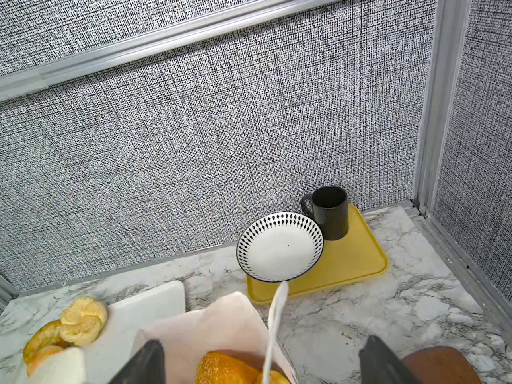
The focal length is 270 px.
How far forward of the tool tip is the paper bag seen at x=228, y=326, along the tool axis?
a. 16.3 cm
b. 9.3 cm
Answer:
a
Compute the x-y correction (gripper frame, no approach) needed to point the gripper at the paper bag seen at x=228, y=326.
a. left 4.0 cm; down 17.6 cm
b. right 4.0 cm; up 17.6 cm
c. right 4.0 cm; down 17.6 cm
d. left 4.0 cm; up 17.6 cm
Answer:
a
